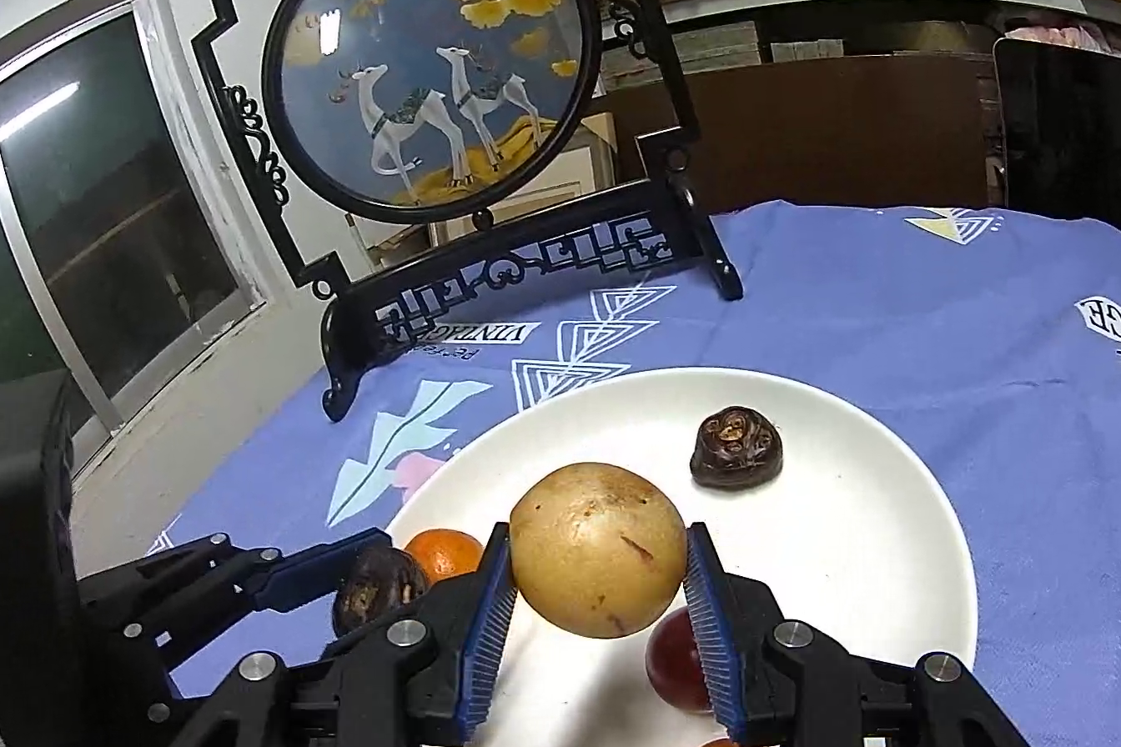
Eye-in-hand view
<question>If each half of the frame held a separate inventory, which half's inventory, right or left, would contain the plate at [892, 507]?</question>
<answer>right</answer>
<question>If I pad the canvas so the plate at [892, 507] ends up centred, which side needs the extra padding, left or right?</question>
<answer>right</answer>
